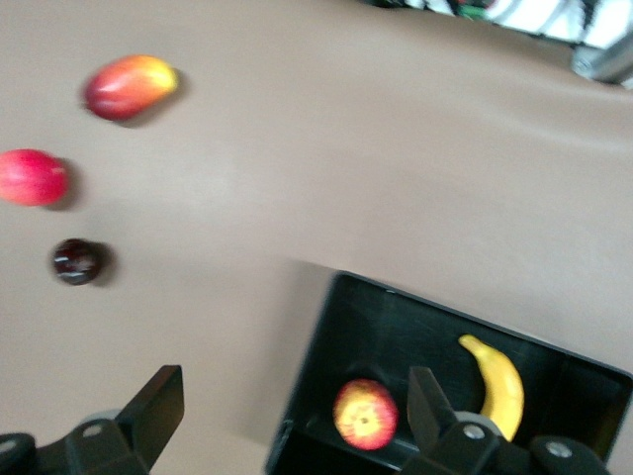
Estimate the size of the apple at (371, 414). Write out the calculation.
True size ≈ 7.4 cm
Edge pixels: (333, 414), (398, 414)
Size in pixels = 398 - 333 = 65 px
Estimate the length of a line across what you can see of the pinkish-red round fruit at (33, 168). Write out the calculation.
True size ≈ 7.0 cm
Edge pixels: (33, 149), (33, 205)
Size in pixels = 205 - 149 = 56 px
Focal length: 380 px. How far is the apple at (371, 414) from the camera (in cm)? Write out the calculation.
Distance = focal length × true size / size in pixels = 380 × 7.4 / 65 = 43.3 cm
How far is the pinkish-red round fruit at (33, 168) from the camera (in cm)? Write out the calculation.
Distance = focal length × true size / size in pixels = 380 × 7.0 / 56 = 47.5 cm
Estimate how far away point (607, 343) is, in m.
0.47
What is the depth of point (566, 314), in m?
0.48
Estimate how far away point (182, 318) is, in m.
0.52
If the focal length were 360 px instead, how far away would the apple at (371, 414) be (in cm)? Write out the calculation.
Distance = focal length × true size / size in pixels = 360 × 7.4 / 65 = 41.0 cm
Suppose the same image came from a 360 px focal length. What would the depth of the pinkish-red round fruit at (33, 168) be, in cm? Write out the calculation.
Distance = focal length × true size / size in pixels = 360 × 7.0 / 56 = 45.0 cm
